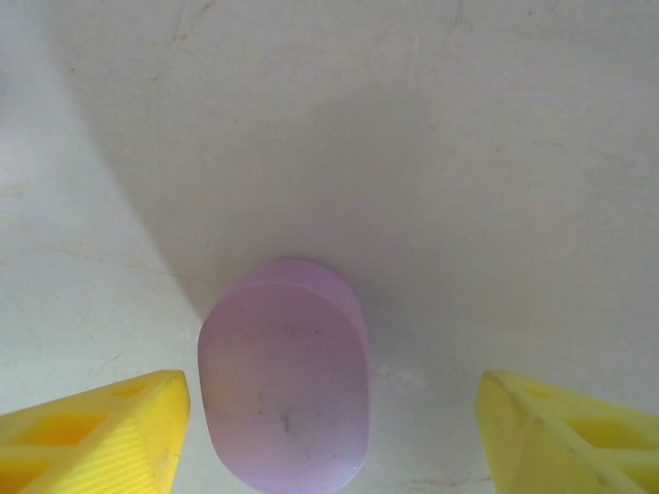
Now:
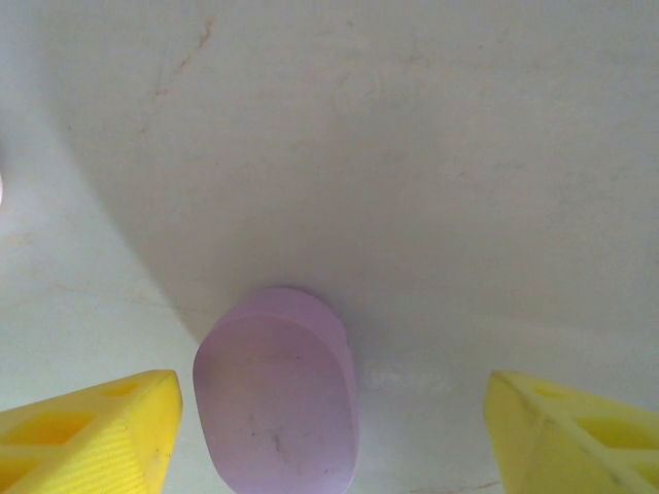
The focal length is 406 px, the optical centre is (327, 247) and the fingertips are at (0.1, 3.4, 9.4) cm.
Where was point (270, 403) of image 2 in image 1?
[284, 379]
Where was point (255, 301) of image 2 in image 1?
[271, 269]
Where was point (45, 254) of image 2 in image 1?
[36, 209]
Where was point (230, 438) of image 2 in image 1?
[234, 417]
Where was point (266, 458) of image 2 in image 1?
[272, 439]
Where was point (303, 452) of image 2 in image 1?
[313, 434]
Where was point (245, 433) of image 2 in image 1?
[252, 412]
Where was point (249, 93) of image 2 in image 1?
[277, 44]
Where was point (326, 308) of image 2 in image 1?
[343, 282]
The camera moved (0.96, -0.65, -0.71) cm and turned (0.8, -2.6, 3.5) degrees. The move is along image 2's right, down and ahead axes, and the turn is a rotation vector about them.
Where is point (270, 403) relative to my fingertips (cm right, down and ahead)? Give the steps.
Same point in image 1: (284, 379)
Lens distortion: small
Without the rotation = (284, 379) rotated by (-0.8, 2.6, -3.5) degrees = (311, 387)
Shift in x = 311 - 270 = 41 px
Pixels from centre = 311 - 327 = -16 px
Depth = (focal length * move right - pixels from centre * move ahead) / shift = (406 * 0.96 - (-16) * (-0.71)) / 41 = (389.76 - 11.36) / 41 = 378.4 / 41 = 9.2 cm
Right of the camera = (x - centre x) * depth / focal length = (270 - 327) * 9.2 / 406 = -1.3 cm
Down from the camera = (y - centre y) * depth / focal length = (403 - 247) * 9.2 / 406 = 3.5 cm
From the fingertips = (right, down, depth) - fingertips = (-1.3, 3.5, 9.2) - (0.1, 3.4, 9.4) = (-1.4, 0.1, -0.2) cm
Between the fingers? yes
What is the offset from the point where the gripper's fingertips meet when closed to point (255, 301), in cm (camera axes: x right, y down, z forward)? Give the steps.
Same point in image 1: (271, 269)
Lens distortion: small
Without the rotation = (271, 269) rotated by (-0.8, 2.6, -3.5) degrees = (291, 277)
Shift in x = 291 - 255 = 36 px
Pixels from centre = 291 - 327 = -36 px
Depth = (focal length * move right - pixels from centre * move ahead) / shift = (406 * 0.96 - (-36) * (-0.71)) / 36 = (389.76 - 25.56) / 36 = 364.2 / 36 = 10.1 cm
Right of the camera = (x - centre x) * depth / focal length = (255 - 327) * 10.1 / 406 = -1.8 cm
Down from the camera = (y - centre y) * depth / focal length = (301 - 247) * 10.1 / 406 = 1.3 cm
From the fingertips = (right, down, depth) - fingertips = (-1.8, 1.3, 10.1) - (0.1, 3.4, 9.4) = (-1.9, -2.1, 0.7) cm
Between the fingers? no
